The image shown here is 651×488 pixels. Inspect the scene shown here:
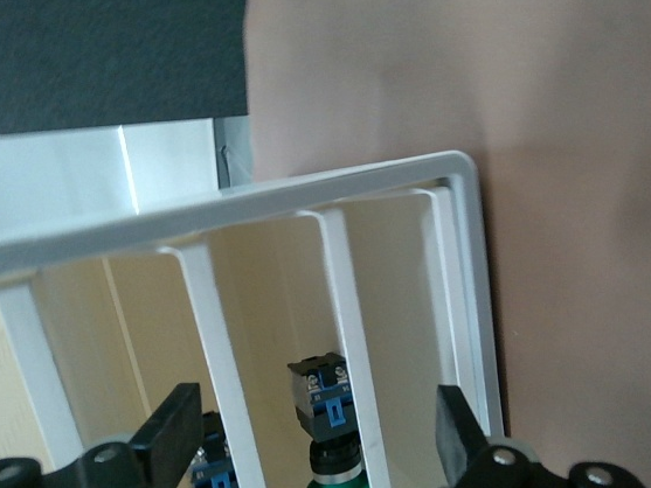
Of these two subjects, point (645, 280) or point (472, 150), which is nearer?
point (645, 280)

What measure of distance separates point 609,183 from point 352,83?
232mm

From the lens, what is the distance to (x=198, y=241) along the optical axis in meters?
0.197

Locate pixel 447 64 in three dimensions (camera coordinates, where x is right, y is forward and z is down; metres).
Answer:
(0.071, 0.261, -0.105)

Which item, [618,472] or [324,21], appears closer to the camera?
[618,472]

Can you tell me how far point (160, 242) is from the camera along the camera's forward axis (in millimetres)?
189

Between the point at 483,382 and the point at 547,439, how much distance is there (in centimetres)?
4.5

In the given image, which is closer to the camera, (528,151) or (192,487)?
(528,151)

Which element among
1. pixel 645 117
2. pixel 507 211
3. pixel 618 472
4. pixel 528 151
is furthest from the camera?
pixel 507 211

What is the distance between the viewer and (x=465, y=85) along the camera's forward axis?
25.1cm

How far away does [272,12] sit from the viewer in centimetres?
49.3

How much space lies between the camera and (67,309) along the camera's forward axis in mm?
221

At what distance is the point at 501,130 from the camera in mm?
233

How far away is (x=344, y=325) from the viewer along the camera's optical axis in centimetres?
23.0

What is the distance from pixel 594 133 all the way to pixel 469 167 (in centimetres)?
6.7

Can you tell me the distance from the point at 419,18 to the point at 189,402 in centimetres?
25.2

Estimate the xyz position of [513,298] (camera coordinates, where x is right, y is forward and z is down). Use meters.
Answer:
(0.106, 0.249, 0.030)

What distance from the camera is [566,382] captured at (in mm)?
226

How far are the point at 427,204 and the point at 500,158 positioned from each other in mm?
46

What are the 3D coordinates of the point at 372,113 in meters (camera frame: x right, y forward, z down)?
(0.036, 0.347, -0.100)

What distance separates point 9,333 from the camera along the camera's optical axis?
175 millimetres

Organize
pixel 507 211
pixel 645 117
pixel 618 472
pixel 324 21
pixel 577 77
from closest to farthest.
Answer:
pixel 618 472, pixel 645 117, pixel 577 77, pixel 507 211, pixel 324 21

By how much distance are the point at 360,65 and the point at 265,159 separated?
0.967ft
